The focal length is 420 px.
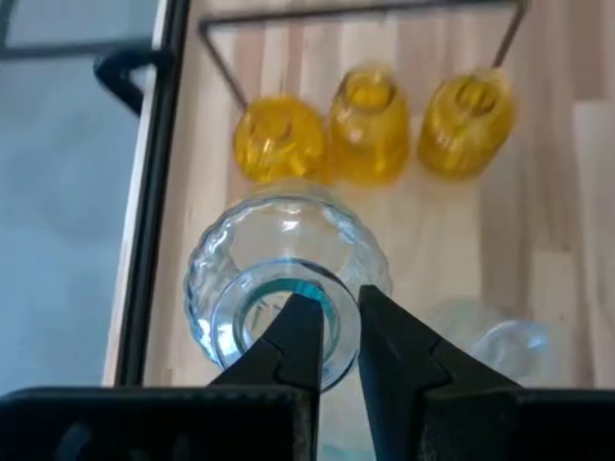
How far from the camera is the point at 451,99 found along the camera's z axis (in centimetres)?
27.9

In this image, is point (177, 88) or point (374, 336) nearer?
point (374, 336)

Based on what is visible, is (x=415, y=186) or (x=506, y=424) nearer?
(x=506, y=424)

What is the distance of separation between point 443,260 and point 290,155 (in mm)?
154

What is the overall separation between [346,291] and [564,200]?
1.158 feet

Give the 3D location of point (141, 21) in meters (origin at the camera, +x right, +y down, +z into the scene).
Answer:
(-0.649, -0.819, 1.613)

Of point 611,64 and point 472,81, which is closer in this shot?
point 472,81

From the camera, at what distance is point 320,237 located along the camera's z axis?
0.12 metres

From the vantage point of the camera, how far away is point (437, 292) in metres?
0.34

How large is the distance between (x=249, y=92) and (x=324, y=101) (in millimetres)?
85

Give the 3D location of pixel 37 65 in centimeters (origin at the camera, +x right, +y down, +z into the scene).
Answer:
(-108.8, -66.4, 165.5)

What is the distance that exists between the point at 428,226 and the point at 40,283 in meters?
1.49

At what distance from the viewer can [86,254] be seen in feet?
4.63

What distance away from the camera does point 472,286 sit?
1.086 feet

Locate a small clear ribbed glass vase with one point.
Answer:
(279,299)

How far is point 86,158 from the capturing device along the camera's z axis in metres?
1.50

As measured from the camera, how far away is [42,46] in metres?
1.67

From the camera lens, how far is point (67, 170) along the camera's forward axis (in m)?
1.51
